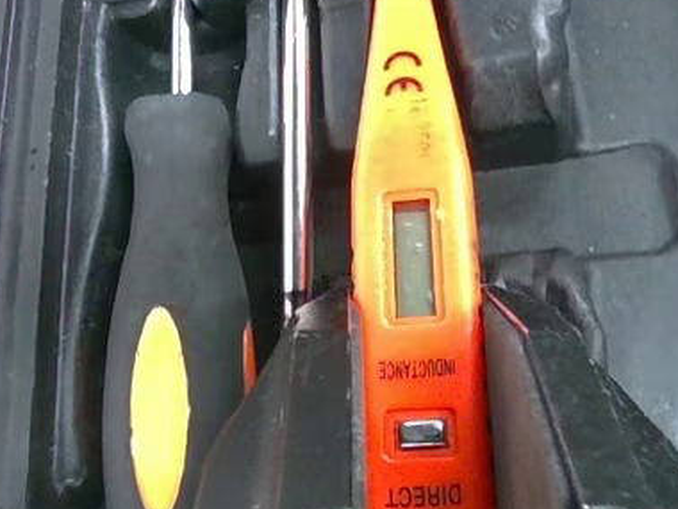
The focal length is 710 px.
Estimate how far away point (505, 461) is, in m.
0.08
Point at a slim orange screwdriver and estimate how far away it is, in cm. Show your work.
Position in the image: (413, 238)
Endpoints: (354, 245), (477, 239)
Size in pixels = √((477 - 354)² + (245 - 239)²) = 123 px
Physical size ≈ 1.6 cm
Depth = focal length × physical size / size in pixels = 710 × 1.6 / 123 = 9.2 cm
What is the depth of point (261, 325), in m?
0.12
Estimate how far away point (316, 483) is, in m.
0.06
